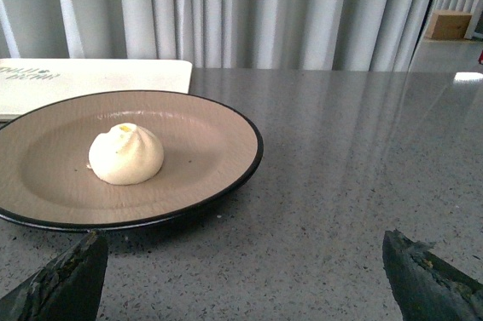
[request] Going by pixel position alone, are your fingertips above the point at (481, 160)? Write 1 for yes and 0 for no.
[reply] 0
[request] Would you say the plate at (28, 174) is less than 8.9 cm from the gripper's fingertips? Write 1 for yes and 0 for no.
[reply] 0
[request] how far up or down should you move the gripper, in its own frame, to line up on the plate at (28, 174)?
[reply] down 6.7 cm
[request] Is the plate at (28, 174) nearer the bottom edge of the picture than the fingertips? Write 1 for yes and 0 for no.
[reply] 0
